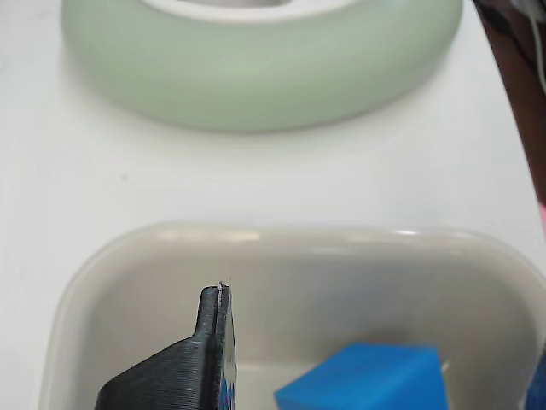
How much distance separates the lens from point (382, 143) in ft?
1.19

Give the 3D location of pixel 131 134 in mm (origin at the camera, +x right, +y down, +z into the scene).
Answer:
(-104, -48, 377)

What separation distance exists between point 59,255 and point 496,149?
281 millimetres

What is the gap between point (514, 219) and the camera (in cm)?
32.5

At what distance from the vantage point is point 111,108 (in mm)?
391

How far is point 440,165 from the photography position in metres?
0.35

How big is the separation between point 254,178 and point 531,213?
170 mm

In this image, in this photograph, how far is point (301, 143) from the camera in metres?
0.36

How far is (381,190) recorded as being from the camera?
0.34 meters

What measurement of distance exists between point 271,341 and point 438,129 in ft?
0.59

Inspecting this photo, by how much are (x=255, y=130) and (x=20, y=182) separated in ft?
0.54

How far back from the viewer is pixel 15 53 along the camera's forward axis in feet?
1.41

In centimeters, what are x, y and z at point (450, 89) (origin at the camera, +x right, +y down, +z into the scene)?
(11.2, -8.2, 38.8)

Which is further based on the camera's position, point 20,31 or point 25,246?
point 20,31

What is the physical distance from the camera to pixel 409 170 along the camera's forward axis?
0.35 metres

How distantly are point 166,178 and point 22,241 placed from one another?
0.10m

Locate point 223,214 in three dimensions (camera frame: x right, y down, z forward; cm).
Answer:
(-3.8, 0.4, 33.9)

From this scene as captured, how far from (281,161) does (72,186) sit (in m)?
0.14

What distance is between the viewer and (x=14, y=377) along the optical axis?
28.4 cm
